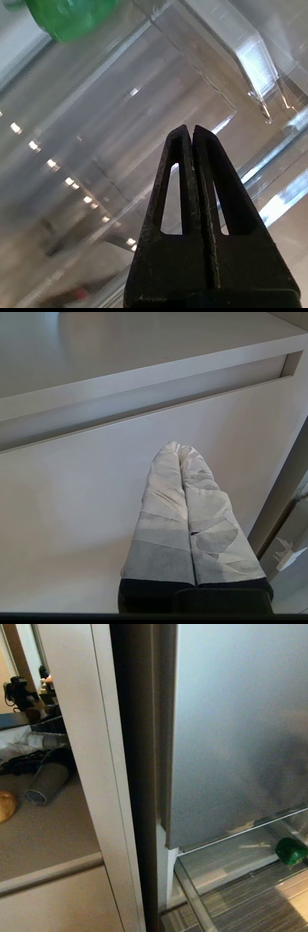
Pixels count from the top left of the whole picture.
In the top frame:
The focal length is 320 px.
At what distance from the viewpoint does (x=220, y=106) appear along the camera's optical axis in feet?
1.003

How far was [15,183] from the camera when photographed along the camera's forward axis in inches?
13.22

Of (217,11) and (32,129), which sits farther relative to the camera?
(32,129)

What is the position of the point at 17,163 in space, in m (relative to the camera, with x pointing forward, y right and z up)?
(0.332, -0.137, -0.009)

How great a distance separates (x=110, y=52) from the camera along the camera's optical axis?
312 millimetres

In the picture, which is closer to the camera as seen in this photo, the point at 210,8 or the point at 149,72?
the point at 210,8

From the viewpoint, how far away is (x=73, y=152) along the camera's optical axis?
1.081 feet

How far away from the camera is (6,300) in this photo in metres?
0.344

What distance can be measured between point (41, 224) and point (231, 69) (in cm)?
24.2

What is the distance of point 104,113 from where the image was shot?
12.71 inches

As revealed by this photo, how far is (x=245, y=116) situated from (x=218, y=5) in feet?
0.356

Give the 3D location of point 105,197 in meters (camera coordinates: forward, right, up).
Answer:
(0.330, -0.048, -0.044)

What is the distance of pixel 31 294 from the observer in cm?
34.2

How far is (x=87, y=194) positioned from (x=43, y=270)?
0.090 meters

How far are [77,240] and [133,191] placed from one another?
0.076 metres

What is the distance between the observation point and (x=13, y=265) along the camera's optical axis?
0.343 metres

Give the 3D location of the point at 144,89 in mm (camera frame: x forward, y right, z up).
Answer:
(317, -9, 63)

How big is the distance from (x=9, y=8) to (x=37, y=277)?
26.3 centimetres

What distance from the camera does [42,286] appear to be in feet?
1.107

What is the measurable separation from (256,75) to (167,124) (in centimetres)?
10.0

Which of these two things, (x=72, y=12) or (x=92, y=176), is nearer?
(x=72, y=12)
